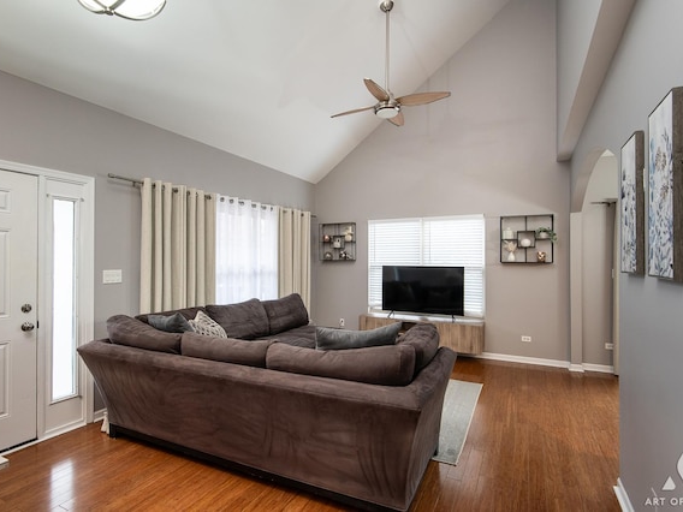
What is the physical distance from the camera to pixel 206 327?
3.50 m

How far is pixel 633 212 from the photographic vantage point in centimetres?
186

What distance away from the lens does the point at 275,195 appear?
5969 mm

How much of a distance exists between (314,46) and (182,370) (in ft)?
12.1

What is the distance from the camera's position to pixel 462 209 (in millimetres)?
5620

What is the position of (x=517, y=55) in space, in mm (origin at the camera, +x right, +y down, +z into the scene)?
(2616, -2972, 5237)

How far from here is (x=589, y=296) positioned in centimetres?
481

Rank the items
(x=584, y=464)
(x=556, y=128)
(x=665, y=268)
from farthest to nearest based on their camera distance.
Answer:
(x=556, y=128) → (x=584, y=464) → (x=665, y=268)

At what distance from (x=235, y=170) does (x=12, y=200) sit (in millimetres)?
2628

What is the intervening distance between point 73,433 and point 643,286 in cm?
445

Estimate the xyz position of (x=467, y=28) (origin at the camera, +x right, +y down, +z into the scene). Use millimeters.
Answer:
(1869, -3387, 5258)

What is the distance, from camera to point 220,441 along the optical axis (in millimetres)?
2481

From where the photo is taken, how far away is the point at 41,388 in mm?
3163

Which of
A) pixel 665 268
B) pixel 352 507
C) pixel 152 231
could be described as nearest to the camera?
pixel 665 268

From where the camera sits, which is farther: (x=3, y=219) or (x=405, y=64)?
(x=405, y=64)

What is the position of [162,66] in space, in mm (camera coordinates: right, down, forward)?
(-1738, -1844, 3495)

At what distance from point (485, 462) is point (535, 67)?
5.24 metres

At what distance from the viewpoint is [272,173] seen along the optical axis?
232 inches

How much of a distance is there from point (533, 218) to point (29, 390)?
6.12 meters

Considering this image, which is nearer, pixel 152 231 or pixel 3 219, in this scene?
pixel 3 219

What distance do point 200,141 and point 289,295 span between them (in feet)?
8.62

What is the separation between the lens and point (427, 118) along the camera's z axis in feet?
19.3

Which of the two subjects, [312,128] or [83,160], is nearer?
[83,160]
